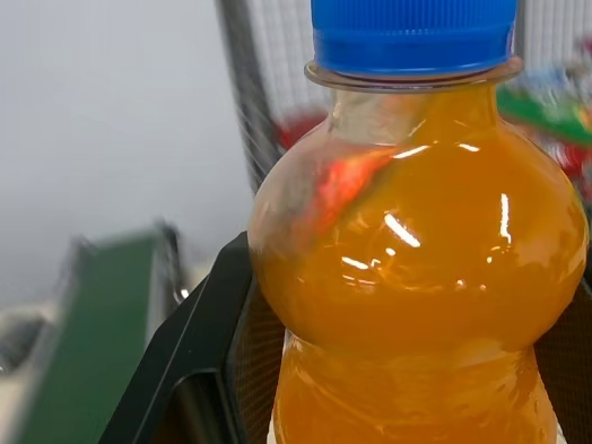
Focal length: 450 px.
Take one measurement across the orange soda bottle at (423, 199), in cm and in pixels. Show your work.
True size ≈ 5.1 cm
Edges: (257, 199), (576, 199)
Apparent size = 576 - 257 = 319 px
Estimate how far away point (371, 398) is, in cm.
7.4
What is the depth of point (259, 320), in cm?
7.1
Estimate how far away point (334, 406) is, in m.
0.08
